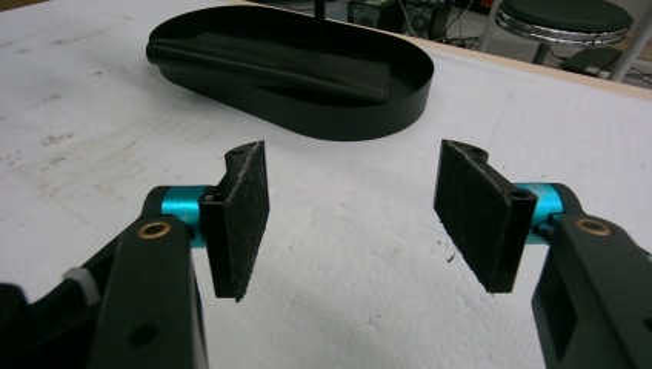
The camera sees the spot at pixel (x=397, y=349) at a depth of 145 millimeters.
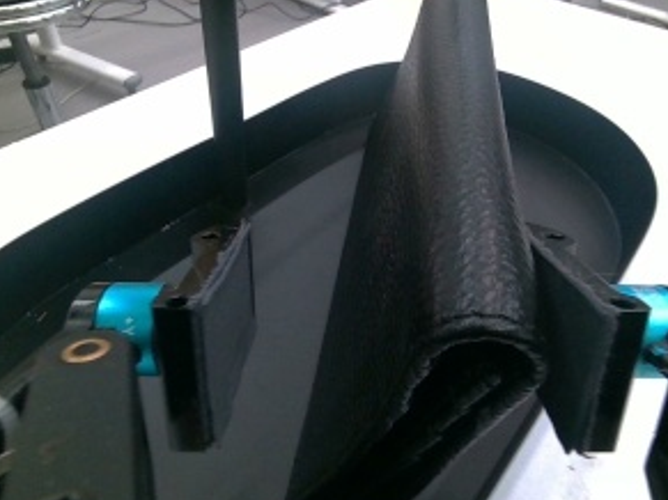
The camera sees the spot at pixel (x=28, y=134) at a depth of 1333 millimeters.
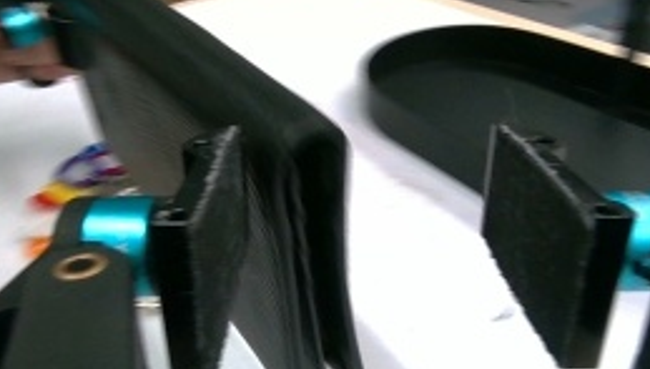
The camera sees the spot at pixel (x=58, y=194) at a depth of 323 millimeters.
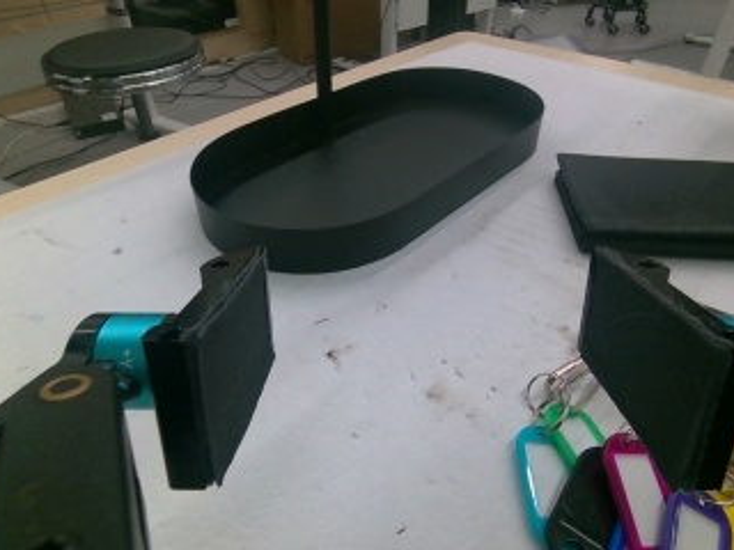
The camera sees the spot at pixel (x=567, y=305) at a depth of 251 millimeters.
